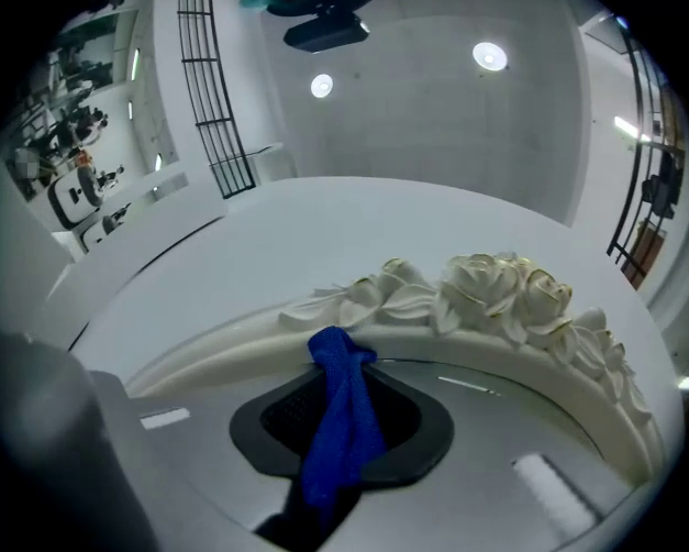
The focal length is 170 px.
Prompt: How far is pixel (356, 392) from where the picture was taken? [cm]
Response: 8.1 centimetres

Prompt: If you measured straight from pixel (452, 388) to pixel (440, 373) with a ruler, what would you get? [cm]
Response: 1.7 centimetres

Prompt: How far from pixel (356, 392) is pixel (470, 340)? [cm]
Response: 7.6 centimetres

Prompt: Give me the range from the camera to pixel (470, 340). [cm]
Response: 8.5 centimetres

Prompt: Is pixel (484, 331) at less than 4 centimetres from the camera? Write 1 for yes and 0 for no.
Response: 0

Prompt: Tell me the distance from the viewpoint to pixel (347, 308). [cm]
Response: 11.3 centimetres

